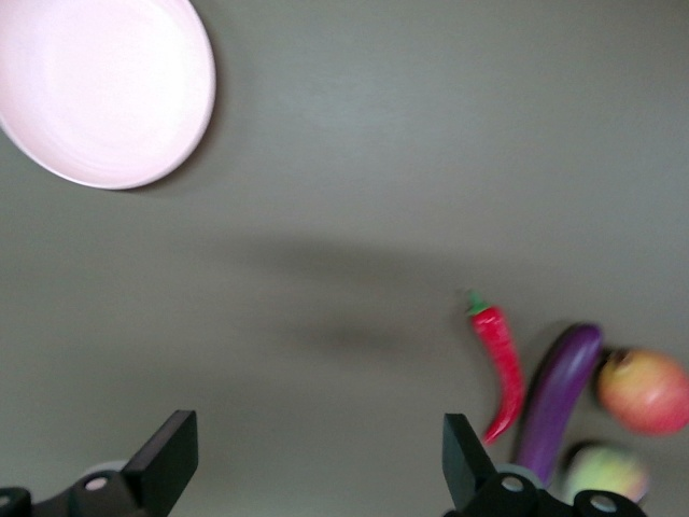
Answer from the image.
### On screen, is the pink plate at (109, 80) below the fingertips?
No.

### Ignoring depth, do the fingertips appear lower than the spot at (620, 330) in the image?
Yes.

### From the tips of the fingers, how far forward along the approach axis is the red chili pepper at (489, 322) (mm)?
243 millimetres.

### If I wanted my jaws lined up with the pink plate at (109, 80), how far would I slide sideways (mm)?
Left: 206 millimetres.

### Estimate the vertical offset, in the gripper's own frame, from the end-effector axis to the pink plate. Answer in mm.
Up: 209 millimetres.

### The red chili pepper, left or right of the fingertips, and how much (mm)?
Right: 148 millimetres.

